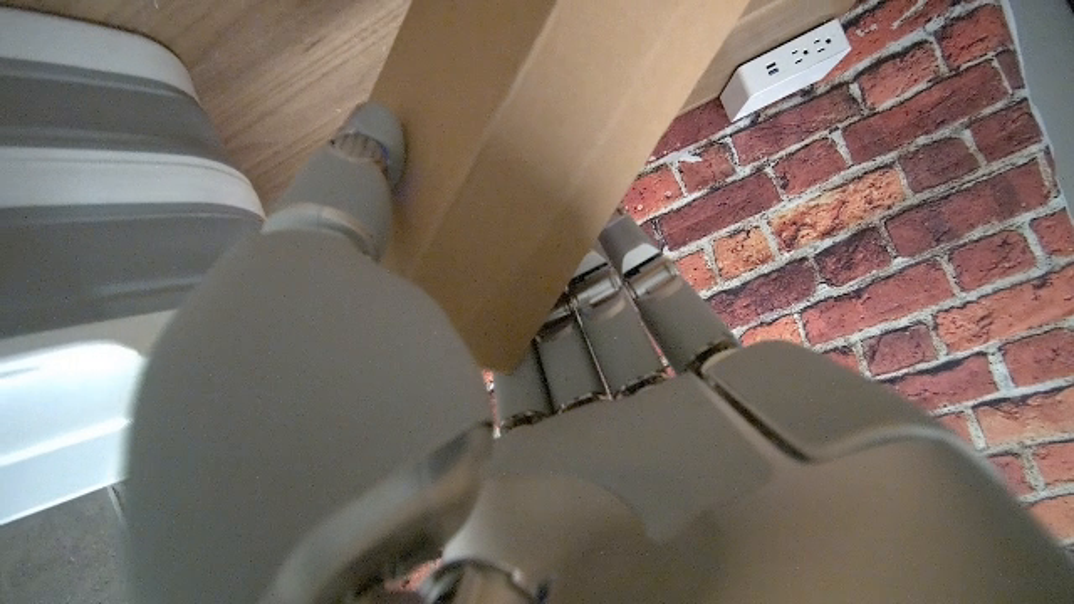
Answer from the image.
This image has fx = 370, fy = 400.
Give me the width of the power strip, please. In cm, please.
Answer: 6.4cm
